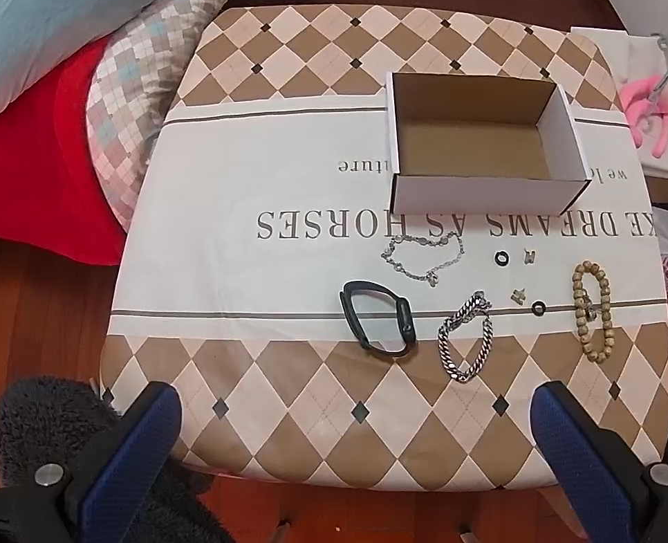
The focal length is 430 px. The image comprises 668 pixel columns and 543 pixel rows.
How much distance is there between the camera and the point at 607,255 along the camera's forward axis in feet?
1.23

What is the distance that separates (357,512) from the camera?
2.313ft

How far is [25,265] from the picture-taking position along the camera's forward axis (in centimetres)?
92.7

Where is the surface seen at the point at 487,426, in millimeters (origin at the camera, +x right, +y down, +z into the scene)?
(131, 135, 333)

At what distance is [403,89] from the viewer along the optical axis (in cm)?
39.7

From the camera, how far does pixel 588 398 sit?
13.01 inches

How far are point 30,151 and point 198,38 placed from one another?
0.992 feet

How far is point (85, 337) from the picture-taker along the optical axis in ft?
2.82

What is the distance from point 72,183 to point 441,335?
512 millimetres

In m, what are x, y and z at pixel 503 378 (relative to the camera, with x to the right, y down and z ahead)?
(0.148, 0.095, 0.345)

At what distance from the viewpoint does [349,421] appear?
1.127 feet

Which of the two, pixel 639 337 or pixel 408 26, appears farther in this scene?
pixel 408 26

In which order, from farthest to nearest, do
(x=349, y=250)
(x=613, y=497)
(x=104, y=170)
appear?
1. (x=104, y=170)
2. (x=349, y=250)
3. (x=613, y=497)

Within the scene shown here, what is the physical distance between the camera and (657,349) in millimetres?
337

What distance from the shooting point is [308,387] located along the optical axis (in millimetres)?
355

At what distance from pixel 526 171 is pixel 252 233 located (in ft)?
0.95

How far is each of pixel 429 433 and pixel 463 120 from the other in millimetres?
326

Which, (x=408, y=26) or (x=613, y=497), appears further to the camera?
(x=408, y=26)

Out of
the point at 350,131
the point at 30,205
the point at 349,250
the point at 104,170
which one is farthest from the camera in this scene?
the point at 30,205

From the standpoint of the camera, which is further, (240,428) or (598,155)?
(598,155)

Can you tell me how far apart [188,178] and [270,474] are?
308 mm

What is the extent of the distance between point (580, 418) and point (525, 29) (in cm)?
58.6

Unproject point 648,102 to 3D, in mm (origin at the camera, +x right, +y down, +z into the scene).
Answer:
(708, -380, 711)
